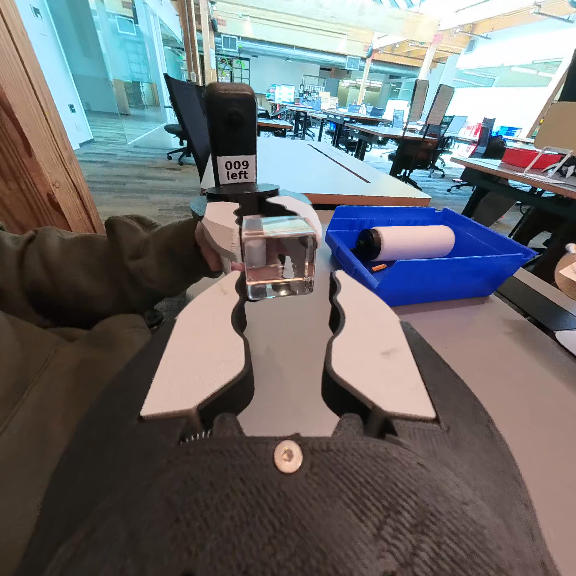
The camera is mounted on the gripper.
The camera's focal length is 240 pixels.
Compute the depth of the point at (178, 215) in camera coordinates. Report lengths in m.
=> 2.317 m.
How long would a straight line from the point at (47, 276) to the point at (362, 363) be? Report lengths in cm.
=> roughly 39.1 cm
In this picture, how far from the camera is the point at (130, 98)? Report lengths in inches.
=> Close to 179.4 in.
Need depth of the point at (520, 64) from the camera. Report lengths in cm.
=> 468.5 cm or so.
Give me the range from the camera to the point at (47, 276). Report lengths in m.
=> I'd estimate 0.298 m.
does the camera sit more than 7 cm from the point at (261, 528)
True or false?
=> false
